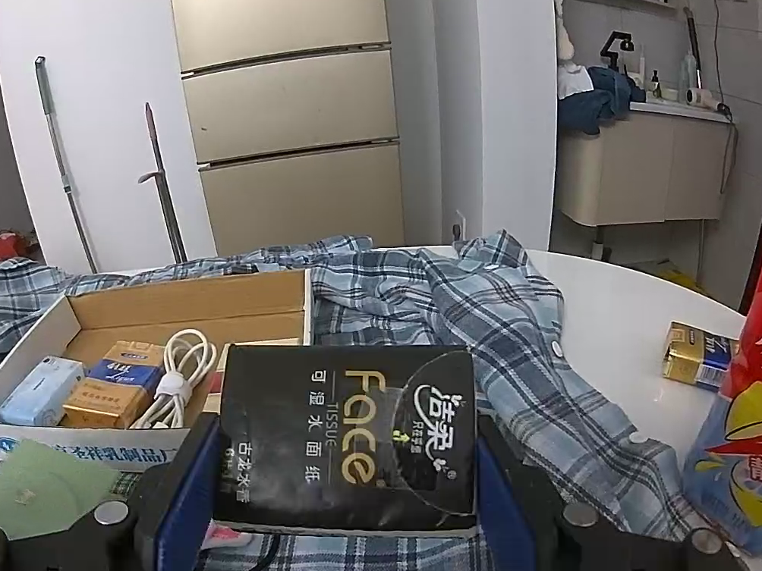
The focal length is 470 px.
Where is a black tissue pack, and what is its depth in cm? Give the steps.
Location: (343, 440)
Endpoints: (226, 440), (474, 441)
Size in pixels = sqrt((474 - 226)^2 + (441 - 440)^2) = 248 px
Real size ≈ 5.8 cm
Distance from the camera = focal length * real size / size in pixels = 470 * 5.8 / 248 = 11.0 cm
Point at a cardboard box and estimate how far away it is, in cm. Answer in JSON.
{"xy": [237, 306], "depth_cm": 40.2}
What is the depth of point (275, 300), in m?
0.401
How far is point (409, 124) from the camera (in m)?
1.640
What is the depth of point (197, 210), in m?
1.709
